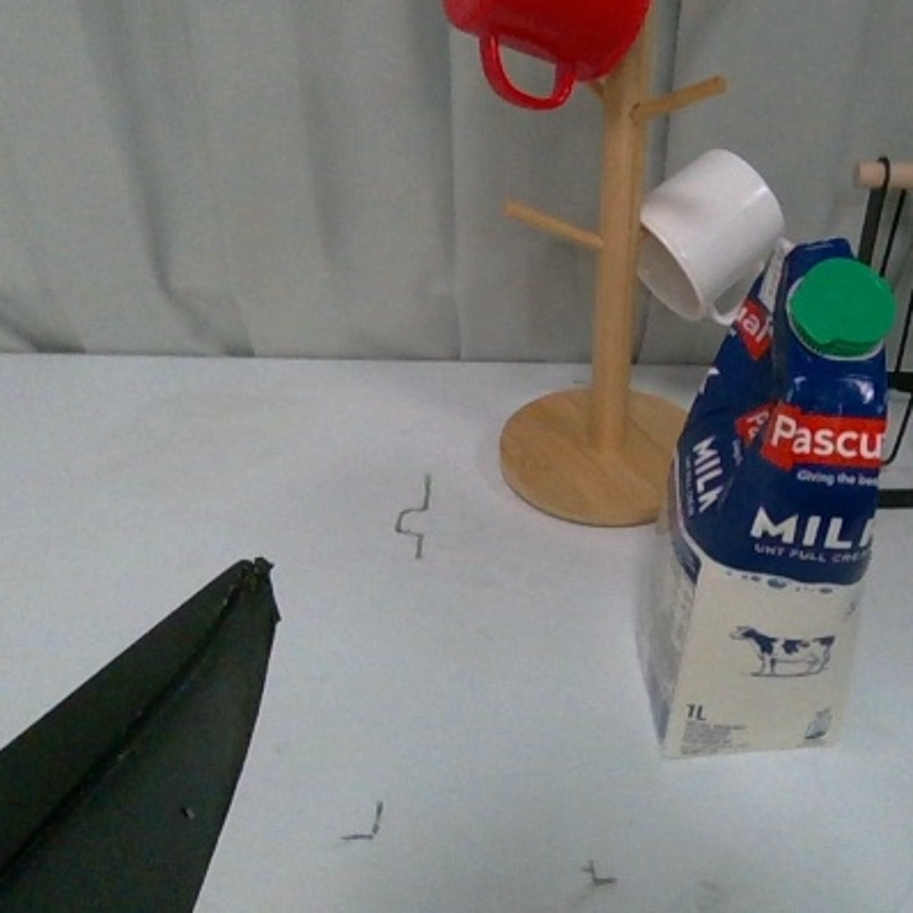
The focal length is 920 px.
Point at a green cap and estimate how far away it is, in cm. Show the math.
Pixel: (840, 306)
Edges: (806, 273), (878, 344)
Apparent size = √((878 - 806)² + (344 - 273)²) = 101 px
Real size ≈ 3.1 cm
Distance = focal length × real size / apparent size = 920 × 3.1 / 101 = 28.2 cm
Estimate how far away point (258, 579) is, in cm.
9.7
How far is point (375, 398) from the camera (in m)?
0.60
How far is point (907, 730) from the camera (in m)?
0.38
